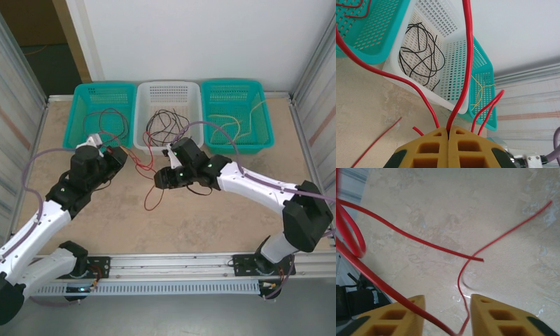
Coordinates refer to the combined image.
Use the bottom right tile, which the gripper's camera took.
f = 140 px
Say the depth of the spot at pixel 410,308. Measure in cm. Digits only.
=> 6.6
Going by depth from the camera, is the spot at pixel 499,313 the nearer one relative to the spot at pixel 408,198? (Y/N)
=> Y
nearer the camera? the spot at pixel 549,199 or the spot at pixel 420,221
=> spot at pixel 549,199
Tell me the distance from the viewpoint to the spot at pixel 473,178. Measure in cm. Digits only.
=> 24.0
